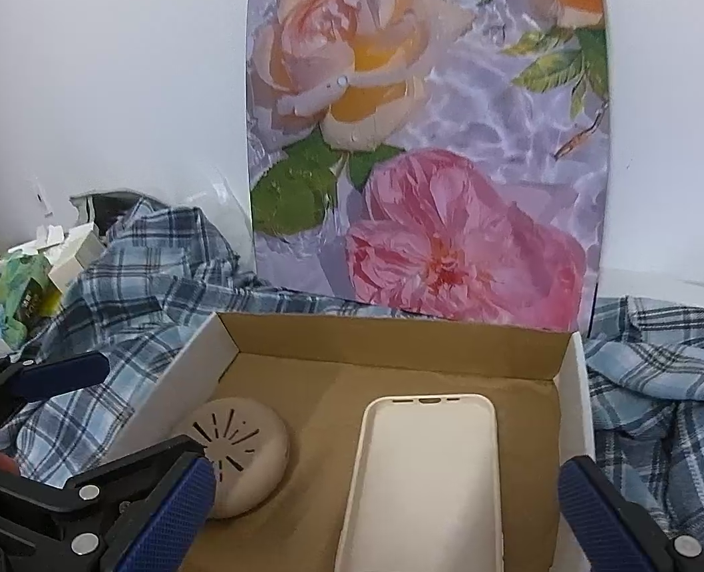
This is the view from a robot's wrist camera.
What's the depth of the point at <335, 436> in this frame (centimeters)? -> 22.2 centimeters
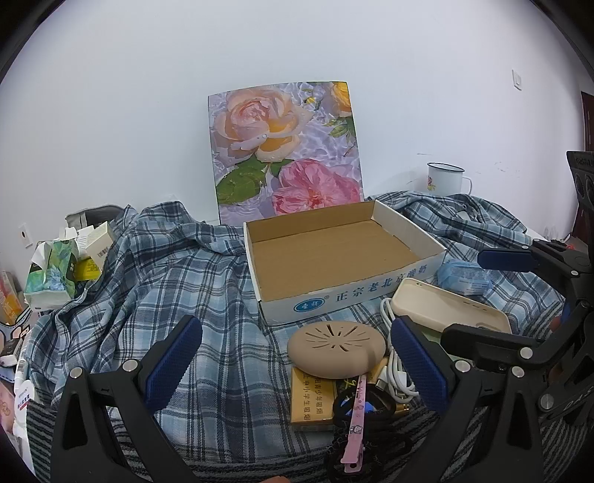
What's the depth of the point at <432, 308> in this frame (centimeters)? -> 20.0 centimeters
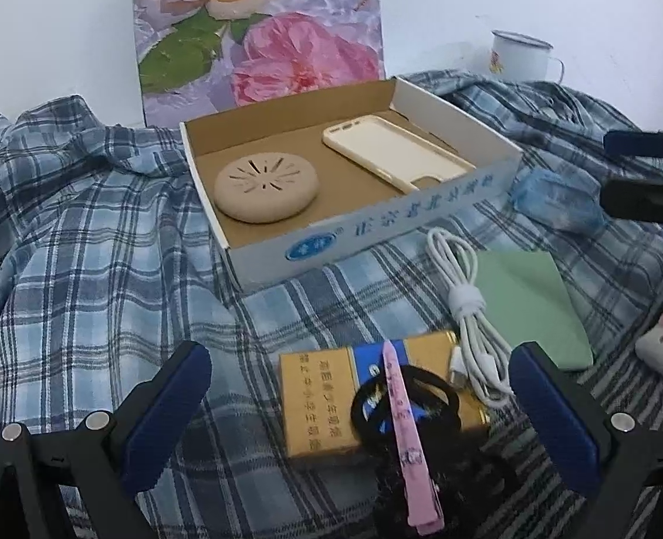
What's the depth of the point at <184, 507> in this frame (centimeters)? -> 12.0 centimeters
